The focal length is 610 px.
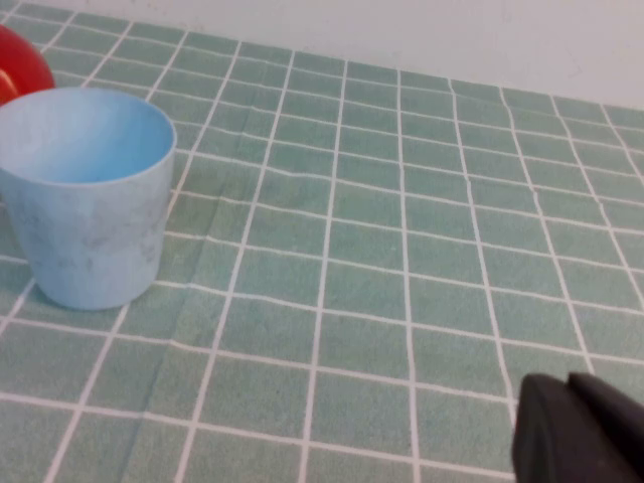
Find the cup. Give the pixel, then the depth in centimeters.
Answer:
(89, 192), 24.1 centimeters

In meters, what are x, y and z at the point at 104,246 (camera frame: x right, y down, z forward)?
(-0.091, -0.001, 0.266)

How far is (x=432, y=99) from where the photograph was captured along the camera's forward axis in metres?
0.53

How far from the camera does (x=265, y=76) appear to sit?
1.681ft

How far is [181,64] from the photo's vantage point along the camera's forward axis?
504mm

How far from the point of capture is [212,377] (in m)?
0.28

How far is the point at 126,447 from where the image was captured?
0.25 m

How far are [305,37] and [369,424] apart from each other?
0.39m

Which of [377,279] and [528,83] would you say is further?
[528,83]

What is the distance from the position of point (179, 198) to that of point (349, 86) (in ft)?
0.72

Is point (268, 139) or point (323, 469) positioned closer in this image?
point (323, 469)

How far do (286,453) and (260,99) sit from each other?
1.007 feet

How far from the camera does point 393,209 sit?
0.40 meters

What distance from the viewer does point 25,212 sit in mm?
247

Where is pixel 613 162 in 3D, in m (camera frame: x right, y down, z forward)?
(0.241, -0.070, 0.495)

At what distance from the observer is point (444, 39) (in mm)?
547

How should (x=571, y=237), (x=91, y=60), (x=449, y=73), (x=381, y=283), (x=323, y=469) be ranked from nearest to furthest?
1. (x=323, y=469)
2. (x=381, y=283)
3. (x=571, y=237)
4. (x=91, y=60)
5. (x=449, y=73)

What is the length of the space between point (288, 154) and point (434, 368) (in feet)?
0.64
